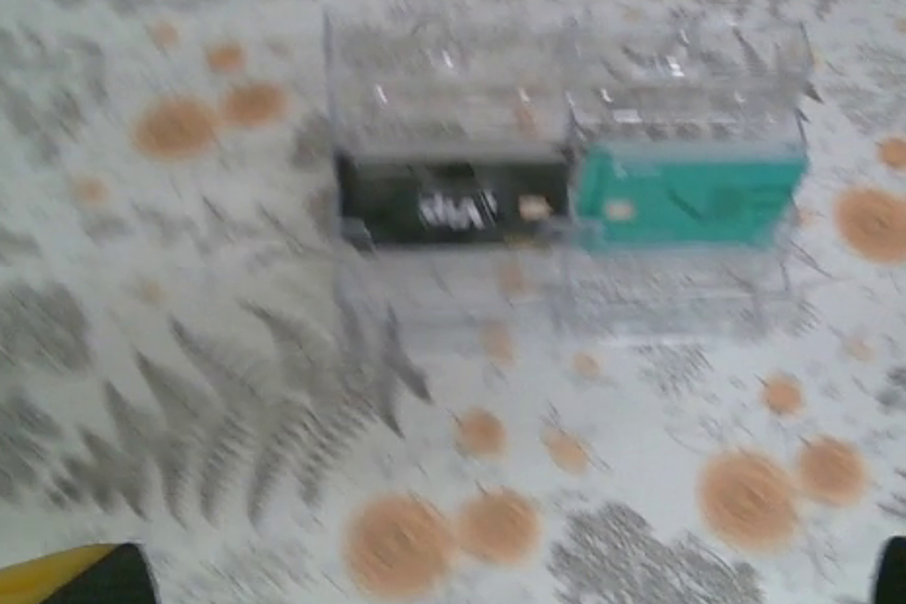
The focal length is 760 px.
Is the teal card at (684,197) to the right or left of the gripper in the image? right
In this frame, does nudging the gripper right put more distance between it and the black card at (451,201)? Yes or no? yes
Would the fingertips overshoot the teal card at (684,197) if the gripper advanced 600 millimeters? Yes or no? yes
